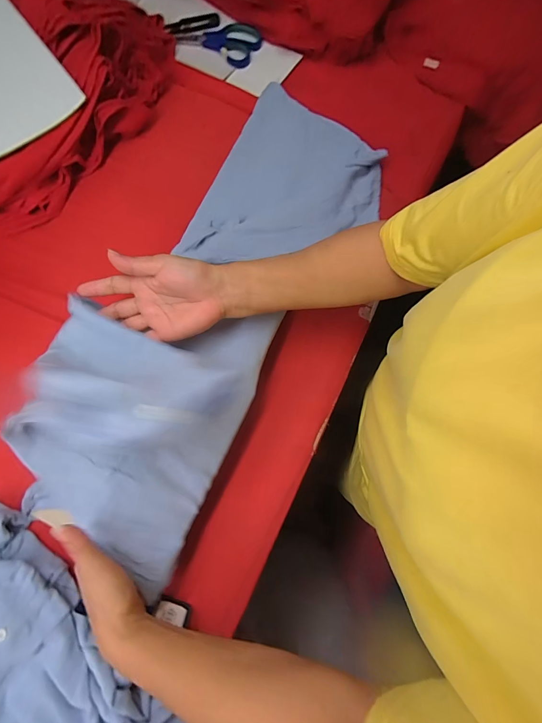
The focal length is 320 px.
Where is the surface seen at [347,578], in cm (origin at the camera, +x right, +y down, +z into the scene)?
(22.9, 66.6, 99.4)

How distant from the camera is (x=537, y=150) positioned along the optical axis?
0.691 ft

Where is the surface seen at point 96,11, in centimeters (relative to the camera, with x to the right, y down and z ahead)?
(-23.8, -47.2, 41.9)

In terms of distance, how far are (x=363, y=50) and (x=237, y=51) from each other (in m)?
0.207

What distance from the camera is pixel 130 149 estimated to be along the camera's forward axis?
19.61 inches

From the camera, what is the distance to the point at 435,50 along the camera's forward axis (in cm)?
53.8

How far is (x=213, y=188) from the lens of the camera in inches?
18.59

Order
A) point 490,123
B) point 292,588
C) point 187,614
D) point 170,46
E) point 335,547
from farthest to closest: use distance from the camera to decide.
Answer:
1. point 335,547
2. point 292,588
3. point 490,123
4. point 170,46
5. point 187,614

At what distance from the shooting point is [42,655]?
1.075 ft

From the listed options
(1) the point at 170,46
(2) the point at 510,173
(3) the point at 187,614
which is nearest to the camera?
(2) the point at 510,173

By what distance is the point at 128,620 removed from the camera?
0.278 metres

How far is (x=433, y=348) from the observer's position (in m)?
0.254

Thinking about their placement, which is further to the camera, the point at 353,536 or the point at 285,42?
the point at 353,536

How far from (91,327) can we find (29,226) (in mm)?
257

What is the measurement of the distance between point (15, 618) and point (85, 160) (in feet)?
1.939

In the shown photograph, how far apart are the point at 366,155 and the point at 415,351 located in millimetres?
361

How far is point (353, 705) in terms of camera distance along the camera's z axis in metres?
0.244

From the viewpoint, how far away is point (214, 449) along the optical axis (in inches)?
14.28

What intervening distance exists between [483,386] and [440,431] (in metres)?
0.043

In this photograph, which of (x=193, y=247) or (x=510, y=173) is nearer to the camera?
(x=510, y=173)

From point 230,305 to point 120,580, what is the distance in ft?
0.941

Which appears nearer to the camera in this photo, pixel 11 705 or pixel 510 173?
pixel 510 173

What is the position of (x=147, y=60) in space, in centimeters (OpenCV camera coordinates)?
(-19.2, -46.2, 48.1)
